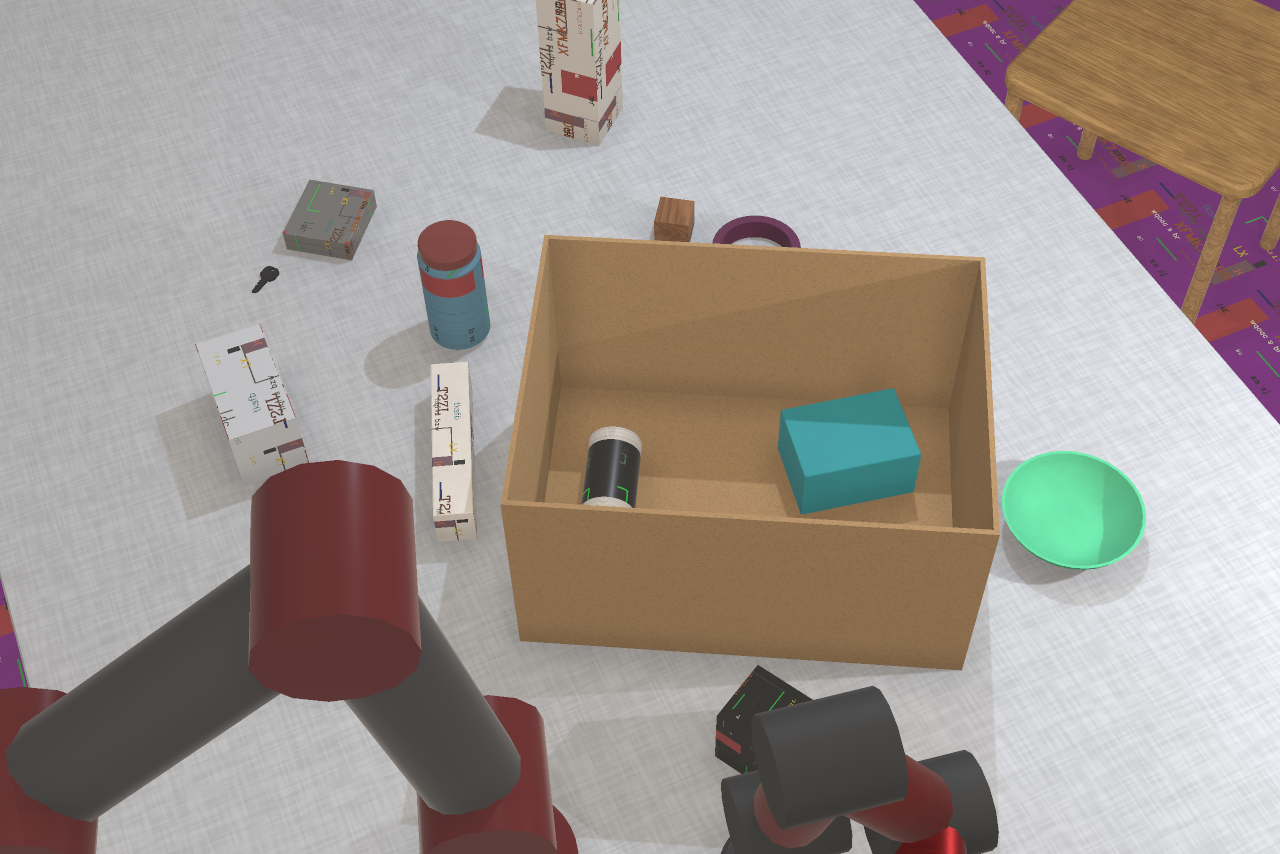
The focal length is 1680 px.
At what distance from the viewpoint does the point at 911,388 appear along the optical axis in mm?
1667

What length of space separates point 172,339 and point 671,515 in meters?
0.676

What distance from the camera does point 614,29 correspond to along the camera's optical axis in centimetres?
185.4

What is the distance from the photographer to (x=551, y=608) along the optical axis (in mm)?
1486

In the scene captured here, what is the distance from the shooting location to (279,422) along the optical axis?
5.237 ft

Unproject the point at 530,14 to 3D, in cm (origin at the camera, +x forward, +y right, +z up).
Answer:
(206.9, -13.5, 50.7)

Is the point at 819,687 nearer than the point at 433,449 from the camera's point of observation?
Yes

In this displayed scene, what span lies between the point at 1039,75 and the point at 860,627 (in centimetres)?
148.4

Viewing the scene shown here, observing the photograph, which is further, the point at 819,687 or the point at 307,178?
the point at 307,178

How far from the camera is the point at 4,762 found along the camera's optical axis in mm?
1052

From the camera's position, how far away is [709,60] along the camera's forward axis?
201.3 centimetres

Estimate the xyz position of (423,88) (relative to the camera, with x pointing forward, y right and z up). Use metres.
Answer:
(1.991, -0.256, 0.400)

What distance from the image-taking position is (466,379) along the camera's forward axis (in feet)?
5.461

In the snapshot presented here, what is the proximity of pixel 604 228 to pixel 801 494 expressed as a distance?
0.427 meters

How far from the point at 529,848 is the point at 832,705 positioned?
290mm

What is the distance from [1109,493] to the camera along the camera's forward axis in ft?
5.276

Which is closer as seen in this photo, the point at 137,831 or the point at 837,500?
the point at 137,831
